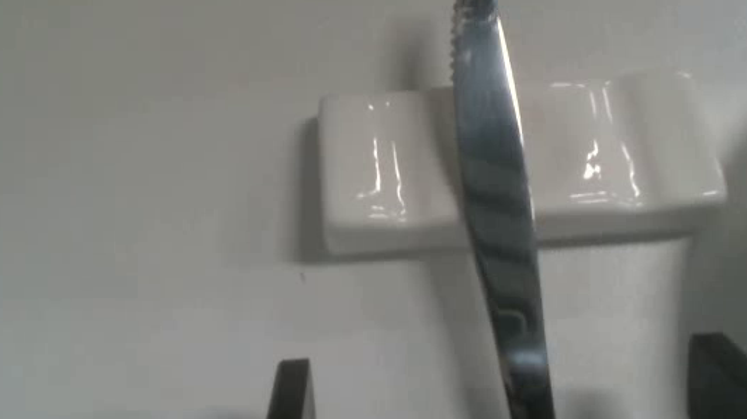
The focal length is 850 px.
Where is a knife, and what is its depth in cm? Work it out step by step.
Pixel: (498, 208)
Opposite edges: (467, 222), (532, 213)
Span in the image = sqrt((532 - 467)**2 + (222 - 213)**2) = 66 px
True span ~ 1.6 cm
Depth = focal length * true span / span in the image = 850 * 1.6 / 66 = 20.6 cm
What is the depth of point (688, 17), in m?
0.253
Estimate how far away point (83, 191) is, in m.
0.241
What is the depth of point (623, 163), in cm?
22.2
